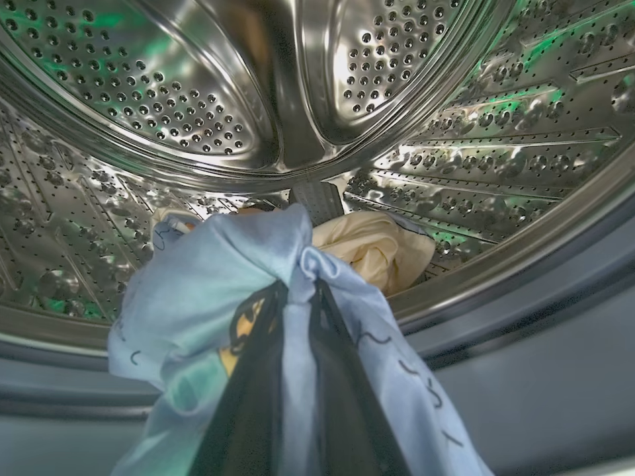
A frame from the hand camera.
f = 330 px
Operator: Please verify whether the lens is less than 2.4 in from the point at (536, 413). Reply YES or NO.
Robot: NO.
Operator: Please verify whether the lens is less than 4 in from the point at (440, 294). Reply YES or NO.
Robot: NO.
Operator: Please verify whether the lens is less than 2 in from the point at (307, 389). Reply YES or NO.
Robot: NO.
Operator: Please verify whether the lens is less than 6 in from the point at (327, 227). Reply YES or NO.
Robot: NO.
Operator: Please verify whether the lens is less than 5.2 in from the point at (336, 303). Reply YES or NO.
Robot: YES.
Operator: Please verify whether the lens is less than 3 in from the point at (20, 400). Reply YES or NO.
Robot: NO.
